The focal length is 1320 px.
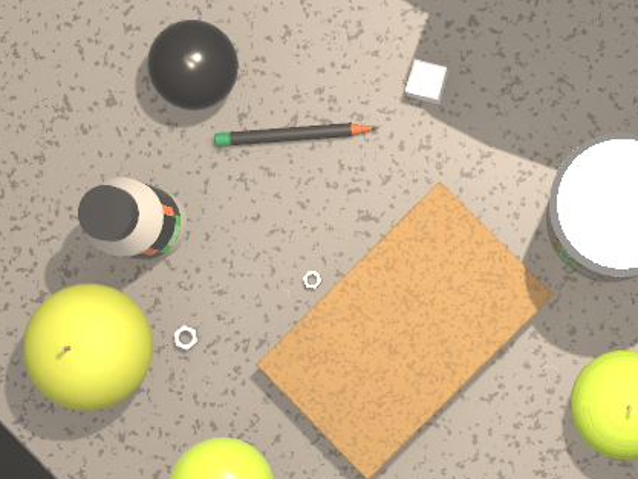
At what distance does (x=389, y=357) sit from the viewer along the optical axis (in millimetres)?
765

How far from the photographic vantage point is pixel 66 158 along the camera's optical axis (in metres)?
0.824

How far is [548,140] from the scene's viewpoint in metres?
0.779

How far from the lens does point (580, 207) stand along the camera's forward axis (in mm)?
665

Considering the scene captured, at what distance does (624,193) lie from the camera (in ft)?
2.173

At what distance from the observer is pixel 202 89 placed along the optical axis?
30.23 inches

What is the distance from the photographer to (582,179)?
0.666m

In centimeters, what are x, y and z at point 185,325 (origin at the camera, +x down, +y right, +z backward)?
(5.1, -8.0, -80.4)

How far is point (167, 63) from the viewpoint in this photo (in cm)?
76.4

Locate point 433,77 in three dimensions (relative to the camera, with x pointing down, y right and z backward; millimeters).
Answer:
(-95, 67, -772)

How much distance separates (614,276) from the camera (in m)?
0.665
